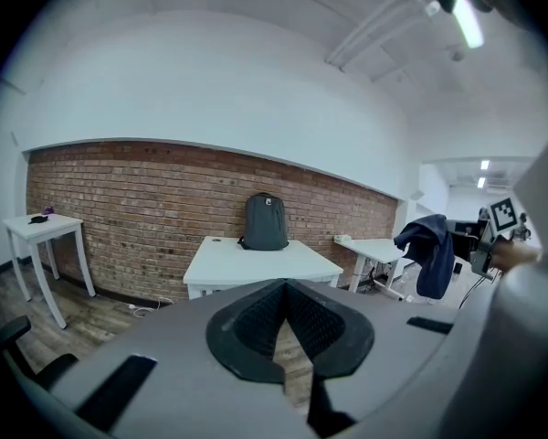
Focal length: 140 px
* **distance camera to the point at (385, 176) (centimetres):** 138.3
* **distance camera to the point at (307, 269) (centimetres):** 69.2
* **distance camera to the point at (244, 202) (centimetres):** 107.5
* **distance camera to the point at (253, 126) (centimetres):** 85.1
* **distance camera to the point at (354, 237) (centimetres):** 152.2
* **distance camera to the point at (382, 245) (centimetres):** 132.0
